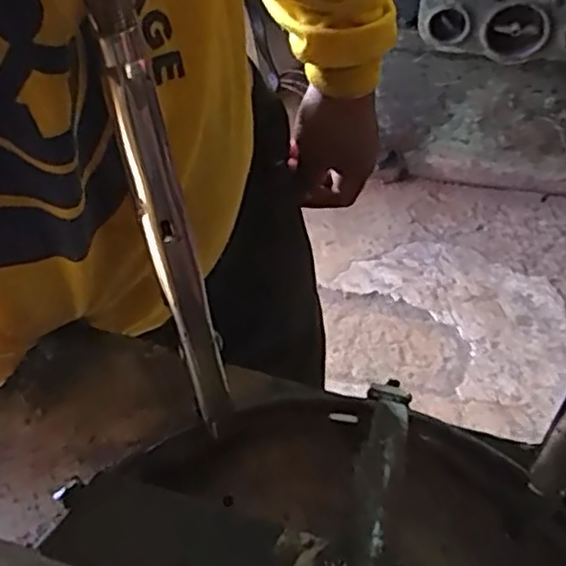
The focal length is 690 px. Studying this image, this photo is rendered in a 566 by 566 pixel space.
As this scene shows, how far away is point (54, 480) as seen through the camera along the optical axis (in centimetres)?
28.7

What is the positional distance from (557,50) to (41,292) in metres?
1.172

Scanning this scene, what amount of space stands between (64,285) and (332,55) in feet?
0.854

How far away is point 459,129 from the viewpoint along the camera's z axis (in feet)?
4.893

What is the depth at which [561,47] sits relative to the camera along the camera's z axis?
3.895 ft

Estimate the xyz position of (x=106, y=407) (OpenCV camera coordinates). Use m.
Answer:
(-0.076, 0.052, 0.305)

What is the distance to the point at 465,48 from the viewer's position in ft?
4.004

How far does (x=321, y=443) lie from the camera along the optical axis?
29.2 centimetres

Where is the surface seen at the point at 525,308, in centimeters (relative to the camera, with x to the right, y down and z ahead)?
(46.7, 4.2, 134.5)

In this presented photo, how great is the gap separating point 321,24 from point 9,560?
1.177 feet

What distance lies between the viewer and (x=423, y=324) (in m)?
1.348

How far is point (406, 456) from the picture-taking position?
28.1cm

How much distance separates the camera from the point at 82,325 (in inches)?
12.77

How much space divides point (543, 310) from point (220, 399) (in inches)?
47.69

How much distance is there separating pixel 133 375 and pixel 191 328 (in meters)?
0.092

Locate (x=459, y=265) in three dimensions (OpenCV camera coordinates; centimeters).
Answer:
(36.4, -4.3, 142.6)

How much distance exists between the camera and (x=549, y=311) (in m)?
1.335

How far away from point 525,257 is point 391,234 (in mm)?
275
